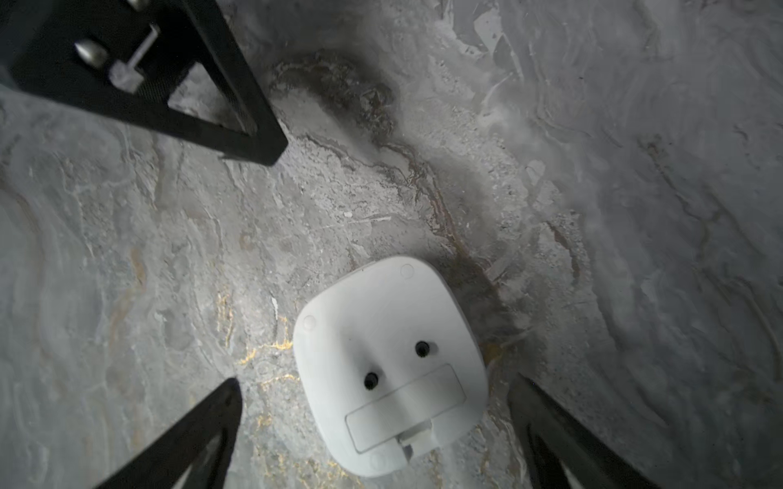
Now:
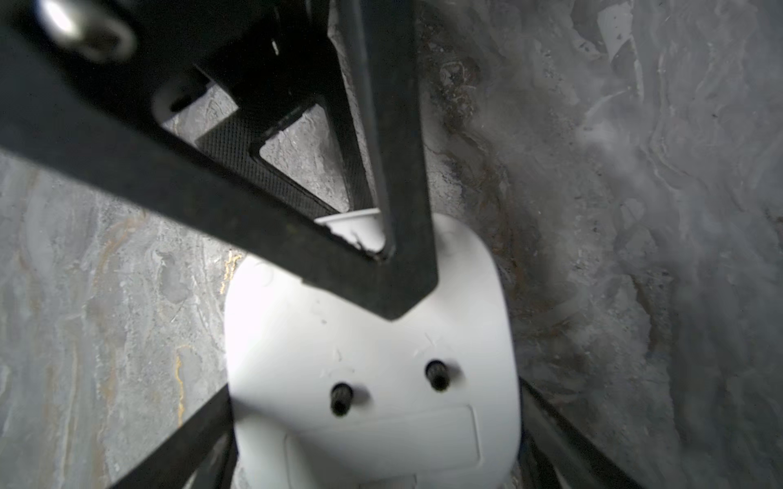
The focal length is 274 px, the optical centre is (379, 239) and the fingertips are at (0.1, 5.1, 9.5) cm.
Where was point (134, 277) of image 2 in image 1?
[142, 338]
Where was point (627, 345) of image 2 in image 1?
[556, 279]
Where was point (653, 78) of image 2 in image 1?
[528, 60]
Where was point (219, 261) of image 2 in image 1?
[211, 304]
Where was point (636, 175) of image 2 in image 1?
[532, 140]
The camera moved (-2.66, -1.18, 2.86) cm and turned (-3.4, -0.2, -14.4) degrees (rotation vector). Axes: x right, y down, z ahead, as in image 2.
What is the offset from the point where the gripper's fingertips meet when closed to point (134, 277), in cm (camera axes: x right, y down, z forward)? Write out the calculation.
Match in image 1: (142, 338)
Lens distortion: small, but non-square pixels can throw off triangulation
Depth by eye ≈ 17.3 cm
Right of the camera ≈ -15.5 cm
Down from the camera ≈ 2.2 cm
Offset = (right, down, depth) - fingertips = (-15.5, 2.2, 17.3) - (0.1, 5.1, 9.5) = (-15.6, -2.9, 7.8) cm
Between the fingers? no
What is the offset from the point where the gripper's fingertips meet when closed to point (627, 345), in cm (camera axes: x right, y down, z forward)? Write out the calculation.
Match in image 1: (556, 279)
Lens distortion: small
Corrected for the turn = (556, 279) rotated by (3.4, 0.2, 14.4) degrees = (542, 305)
Disparity in x = 542 - 627 = -85 px
Pixels from centre = 542 - 379 = 163 px
Depth = (focal length × move right - pixels from centre × move ahead) / disparity = (274 × (-2.66) - 163 × 2.86) / (-85) = (-728.84 - 466.18) / (-85) = -1195.02 / (-85) = 14.1 cm
Right of the camera ≈ 12.8 cm
Down from the camera ≈ 5.1 cm
Offset = (right, down, depth) - fingertips = (12.8, 5.1, 14.1) - (0.1, 5.1, 9.5) = (12.7, 0.0, 4.6) cm
Between the fingers? no
